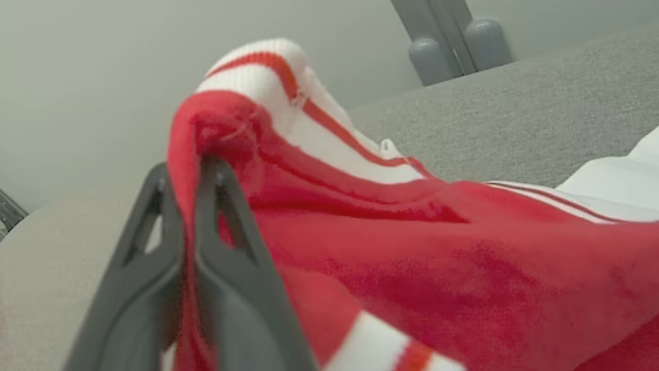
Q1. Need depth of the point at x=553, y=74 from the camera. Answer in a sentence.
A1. From where the picture was taken, the point at x=553, y=74 is about 0.458 m away.

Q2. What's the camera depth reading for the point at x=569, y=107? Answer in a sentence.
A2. Along the camera's viewing axis, the point at x=569, y=107 is 0.423 m out.

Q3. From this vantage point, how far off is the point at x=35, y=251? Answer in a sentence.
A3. The point at x=35, y=251 sits 0.562 m from the camera.

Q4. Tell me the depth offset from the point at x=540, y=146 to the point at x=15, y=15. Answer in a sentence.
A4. The point at x=15, y=15 is farther from the camera than the point at x=540, y=146 by 0.397 m.

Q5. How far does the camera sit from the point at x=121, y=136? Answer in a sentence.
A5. The camera depth at the point at x=121, y=136 is 0.963 m.

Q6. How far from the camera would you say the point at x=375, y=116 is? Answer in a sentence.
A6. The camera depth at the point at x=375, y=116 is 0.498 m.

